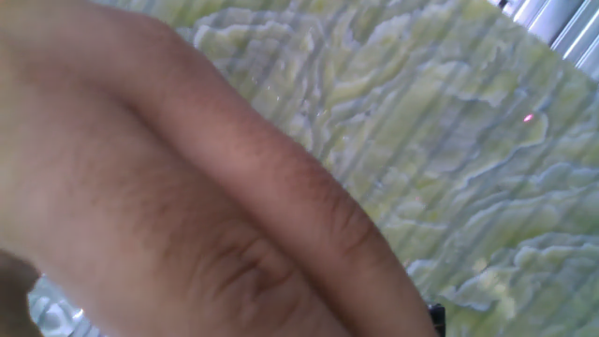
**Question:** What distance separates the surface at [443, 34] from the camera? Use centimetres.
**Answer:** 51.8 centimeters

**Question:** What distance separates the surface at [404, 147] from the camera? Use centimetres.
**Answer:** 54.5 centimeters

**Question:** What distance separates the surface at [493, 51] from the camera? Use centimetres.
**Answer:** 52.1 centimeters

**Question:** What distance separates the surface at [345, 147] from the camera? Use centimetres.
**Answer:** 54.6 centimeters

**Question:** What distance separates the surface at [549, 141] from the camera? Use centimetres.
**Answer:** 54.1 centimeters

**Question:** What distance separates the surface at [533, 299] from the camera? Use centimetres.
**Answer:** 58.4 centimeters

